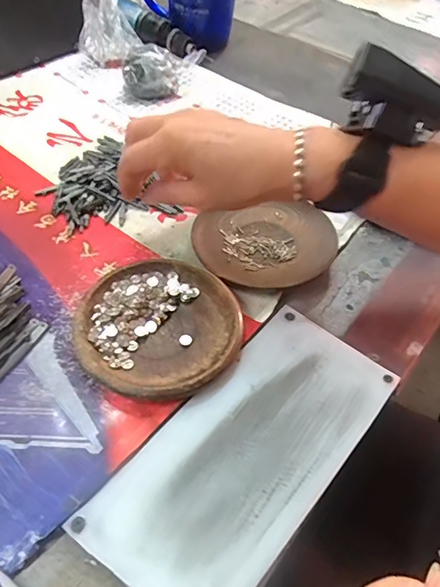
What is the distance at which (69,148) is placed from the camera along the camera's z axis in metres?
0.472

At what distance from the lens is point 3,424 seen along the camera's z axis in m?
0.283

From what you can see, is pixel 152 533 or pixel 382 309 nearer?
pixel 152 533

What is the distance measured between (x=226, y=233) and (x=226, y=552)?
0.789 feet

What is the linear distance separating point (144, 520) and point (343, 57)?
62.9 centimetres

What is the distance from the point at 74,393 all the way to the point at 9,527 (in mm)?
81

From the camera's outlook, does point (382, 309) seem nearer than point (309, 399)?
No

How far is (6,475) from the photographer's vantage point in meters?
0.264

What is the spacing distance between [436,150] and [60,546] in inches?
12.26

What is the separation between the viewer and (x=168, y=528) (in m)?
0.240

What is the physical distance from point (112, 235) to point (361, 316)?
215 mm

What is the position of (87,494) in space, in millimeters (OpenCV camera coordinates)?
(-73, 111, 254)

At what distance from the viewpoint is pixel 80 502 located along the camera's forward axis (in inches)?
9.89

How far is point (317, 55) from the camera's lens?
64.6 cm

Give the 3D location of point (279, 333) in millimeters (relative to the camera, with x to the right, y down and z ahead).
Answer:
(43, 29, 328)

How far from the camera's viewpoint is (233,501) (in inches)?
9.87

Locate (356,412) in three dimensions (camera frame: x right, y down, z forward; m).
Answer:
(0.086, 0.075, 0.289)

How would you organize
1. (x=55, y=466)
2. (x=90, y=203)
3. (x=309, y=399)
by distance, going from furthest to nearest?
(x=90, y=203), (x=309, y=399), (x=55, y=466)

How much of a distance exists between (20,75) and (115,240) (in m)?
0.317

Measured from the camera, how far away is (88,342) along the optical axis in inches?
12.08

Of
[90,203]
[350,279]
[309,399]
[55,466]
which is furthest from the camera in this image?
[90,203]

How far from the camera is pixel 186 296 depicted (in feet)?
1.115
